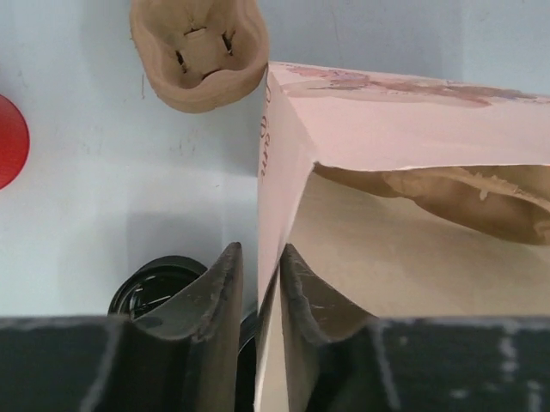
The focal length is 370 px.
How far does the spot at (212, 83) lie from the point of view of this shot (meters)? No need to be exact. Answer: roughly 0.30 meters
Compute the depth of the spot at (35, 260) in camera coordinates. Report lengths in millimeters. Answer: roughly 347 millimeters
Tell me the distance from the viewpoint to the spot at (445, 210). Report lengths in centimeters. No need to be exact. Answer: roughly 33 centimeters
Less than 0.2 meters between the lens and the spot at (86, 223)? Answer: no
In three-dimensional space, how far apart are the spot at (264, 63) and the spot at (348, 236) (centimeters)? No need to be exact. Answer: roughly 16 centimeters
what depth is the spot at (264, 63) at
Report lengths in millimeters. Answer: roughly 307 millimeters
